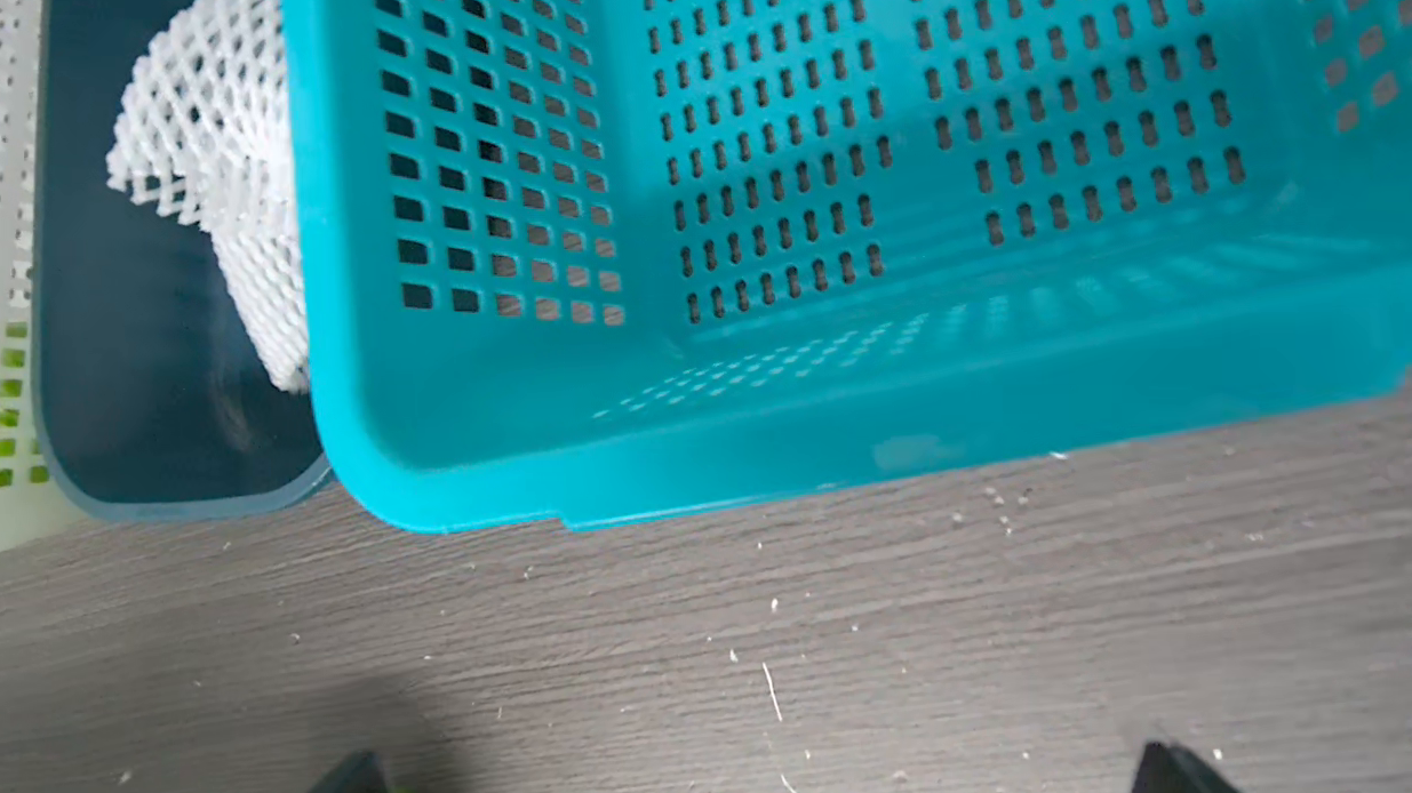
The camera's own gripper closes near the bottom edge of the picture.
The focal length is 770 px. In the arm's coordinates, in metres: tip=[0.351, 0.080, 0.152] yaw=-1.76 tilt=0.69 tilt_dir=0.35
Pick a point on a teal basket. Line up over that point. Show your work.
Teal basket: at (1067, 50)
Spot straight below the gripper: (975, 588)
Error right in the image ≈ 0.031 m
Error up in the image ≈ 0.143 m
Image right, in the arm's axes = (cos(yaw), sin(yaw)) = (cos(-1.76), sin(-1.76)) = (-0.188, -0.982)
Image up, in the arm's axes = (-sin(yaw), cos(yaw)) = (0.982, -0.188)
Move = error right × image right + error up × image up = 0.031 × (-0.188, -0.982) + 0.143 × (0.982, -0.188) = (0.135, -0.057) m
New position = tip + move = (0.351, 0.080) + (0.135, -0.057) = (0.486, 0.023) m
Length of the move = √(0.135² + (-0.057)²) = 0.147 m
Lined up already (within 0.02 m)? 0.147 ≥ 0.02, so no
